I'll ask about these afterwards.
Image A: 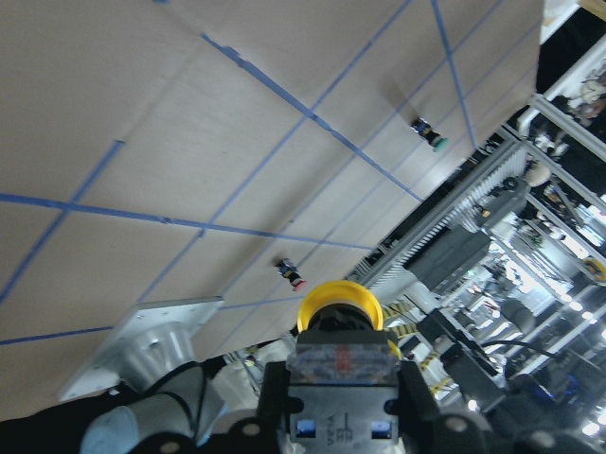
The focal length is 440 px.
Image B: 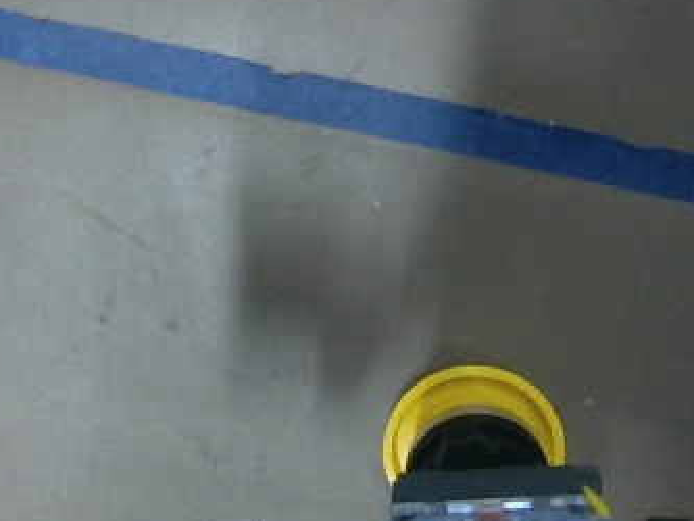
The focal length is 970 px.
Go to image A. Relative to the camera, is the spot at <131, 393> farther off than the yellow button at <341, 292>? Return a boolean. true
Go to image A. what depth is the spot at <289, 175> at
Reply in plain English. Looks like 0.751 m.
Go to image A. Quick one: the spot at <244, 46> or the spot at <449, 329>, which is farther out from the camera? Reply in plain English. The spot at <449, 329> sits farther back.
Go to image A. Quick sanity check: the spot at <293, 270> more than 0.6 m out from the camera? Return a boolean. true
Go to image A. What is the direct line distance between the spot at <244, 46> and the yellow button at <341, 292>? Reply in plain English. That's roughly 0.362 m.
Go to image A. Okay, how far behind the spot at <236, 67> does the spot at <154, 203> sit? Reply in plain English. 0.088 m behind.
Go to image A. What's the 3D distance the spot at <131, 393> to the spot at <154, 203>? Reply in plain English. It comes to 0.553 m.
